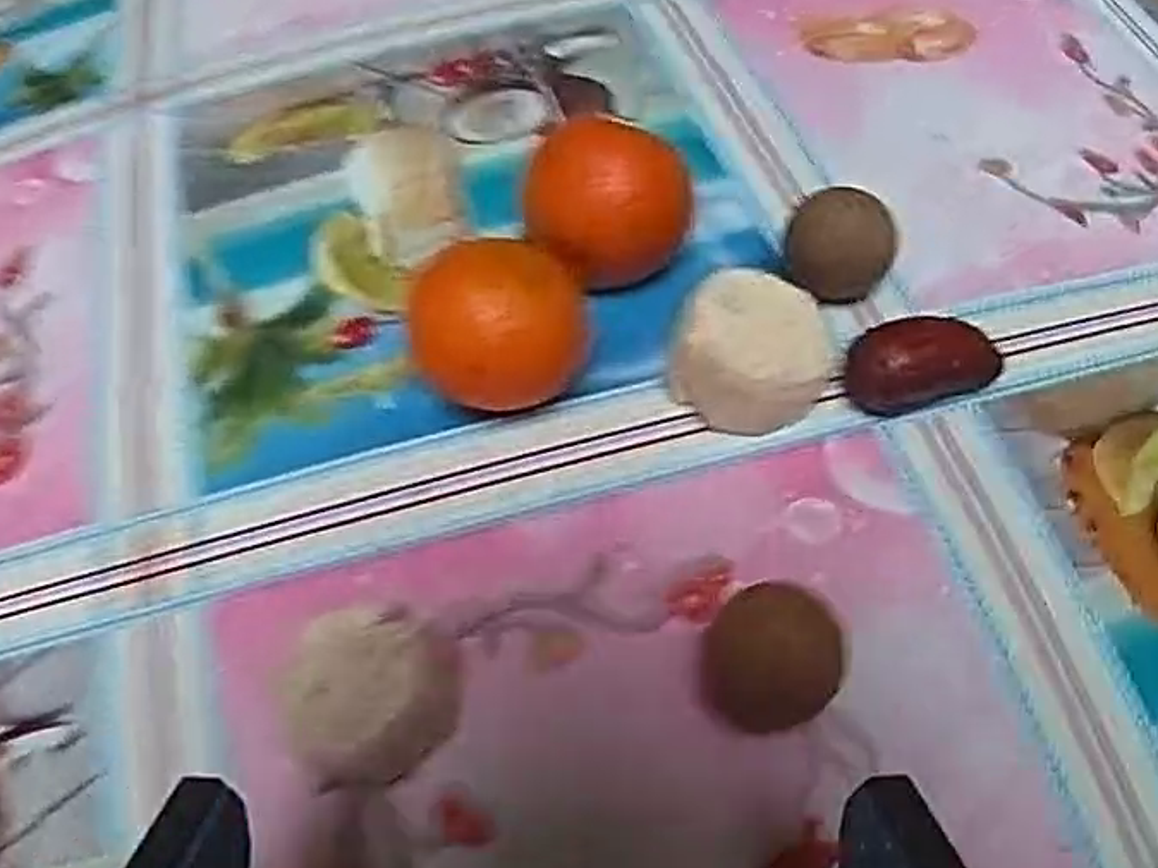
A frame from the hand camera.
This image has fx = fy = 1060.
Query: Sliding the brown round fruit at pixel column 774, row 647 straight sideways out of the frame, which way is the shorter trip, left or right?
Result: right
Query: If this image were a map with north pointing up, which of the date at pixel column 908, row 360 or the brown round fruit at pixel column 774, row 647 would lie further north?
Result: the date
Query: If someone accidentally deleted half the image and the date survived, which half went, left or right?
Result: left
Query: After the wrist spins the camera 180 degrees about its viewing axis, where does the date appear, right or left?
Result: left
